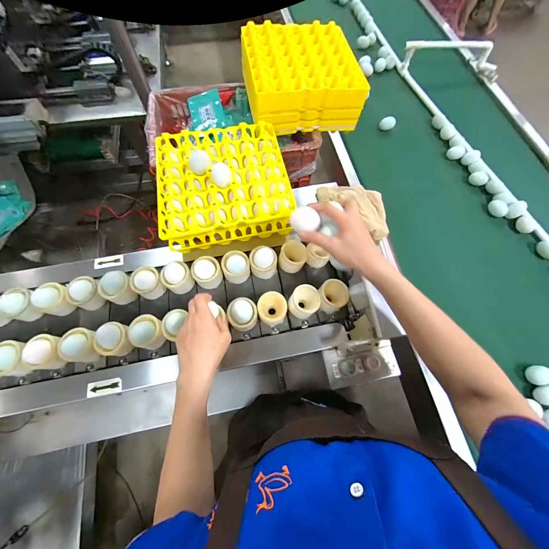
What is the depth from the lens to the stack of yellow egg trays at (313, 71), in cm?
70.5
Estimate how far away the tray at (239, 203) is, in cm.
59.0
